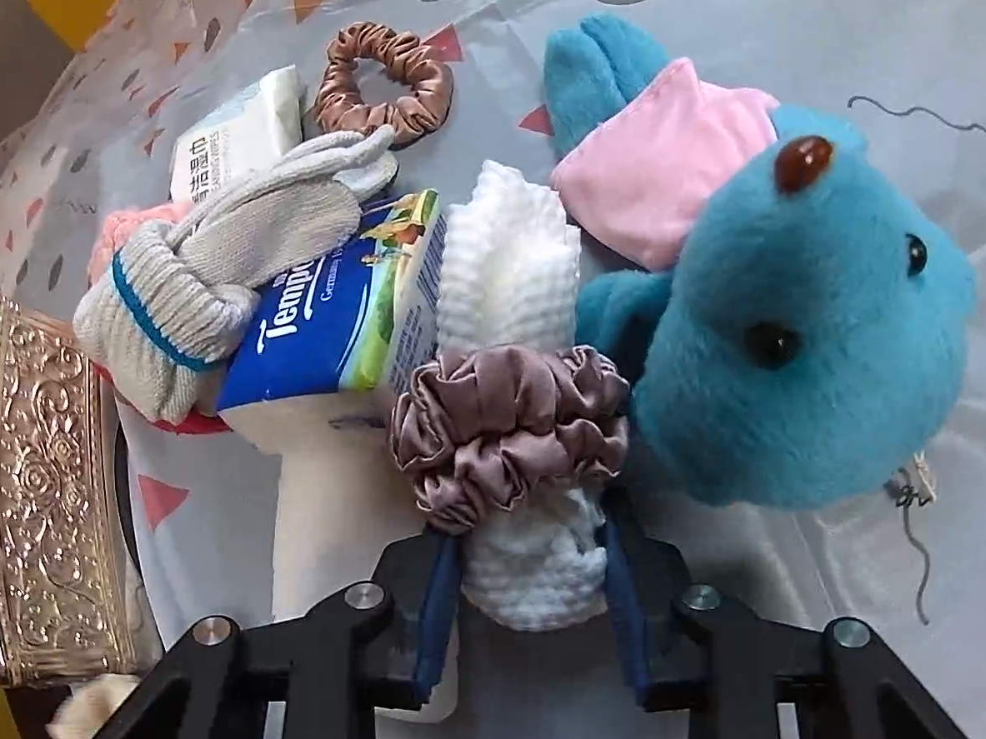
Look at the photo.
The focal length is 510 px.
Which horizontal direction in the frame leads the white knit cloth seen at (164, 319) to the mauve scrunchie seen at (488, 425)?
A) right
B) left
A
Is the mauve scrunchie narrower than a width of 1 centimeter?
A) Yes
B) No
B
